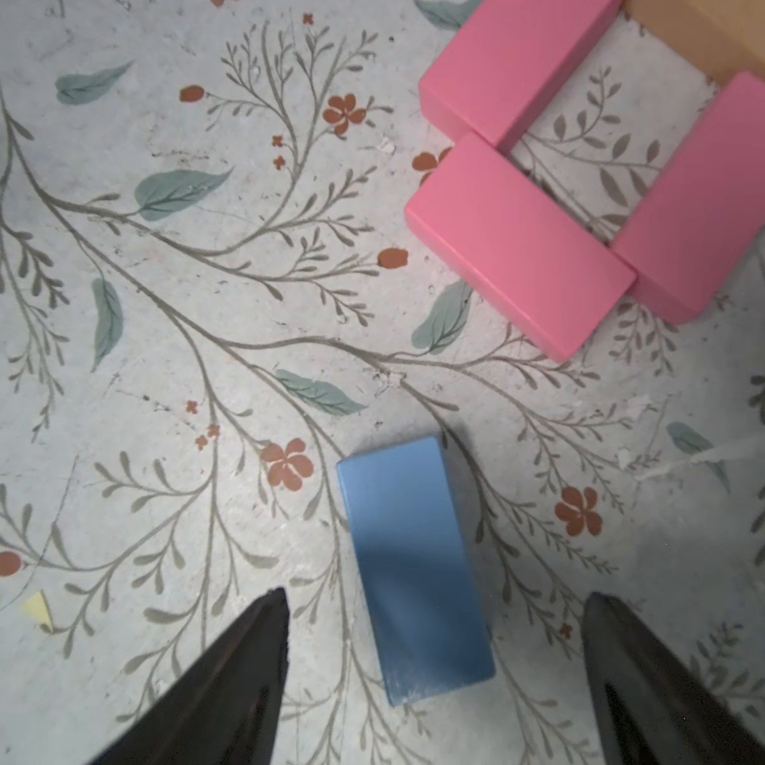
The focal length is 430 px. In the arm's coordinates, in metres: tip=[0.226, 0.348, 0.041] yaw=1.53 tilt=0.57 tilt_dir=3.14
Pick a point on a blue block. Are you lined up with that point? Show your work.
Blue block: at (417, 569)
Spot straight below the gripper: (444, 593)
Offset right in the picture ≈ -0.007 m
Offset up in the picture ≈ 0.006 m
Picture right, in the arm's axes = (cos(yaw), sin(yaw)) = (cos(1.53), sin(1.53)) = (0.041, 0.999)
Picture up, in the arm's axes = (-sin(yaw), cos(yaw)) = (-0.999, 0.041)
Move = offset right × picture right + offset up × picture up = -0.007 × (0.041, 0.999) + 0.006 × (-0.999, 0.041) = (-0.006, -0.007) m
Goal = tip + move = (0.226, 0.348) + (-0.006, -0.007) = (0.220, 0.341) m
Distance to move = √((-0.006)² + (-0.007)²) = 0.009 m
Lined up (within 0.02 m)? 0.009 < 0.02, so yes
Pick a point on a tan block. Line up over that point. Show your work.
Tan block: at (755, 40)
Spot straight below the gripper: (444, 593)
Offset right in the picture ≈ 0.084 m
Offset up in the picture ≈ 0.141 m
Picture right, in the arm's axes = (cos(yaw), sin(yaw)) = (cos(1.53), sin(1.53)) = (0.041, 0.999)
Picture up, in the arm's axes = (-sin(yaw), cos(yaw)) = (-0.999, 0.041)
Move = offset right × picture right + offset up × picture up = 0.084 × (0.041, 0.999) + 0.141 × (-0.999, 0.041) = (-0.137, 0.090) m
Goal = tip + move = (0.226, 0.348) + (-0.137, 0.090) = (0.089, 0.438) m
Distance to move = √((-0.137)² + 0.090²) = 0.164 m
Lined up already (within 0.02 m)? 0.164 ≥ 0.02, so no
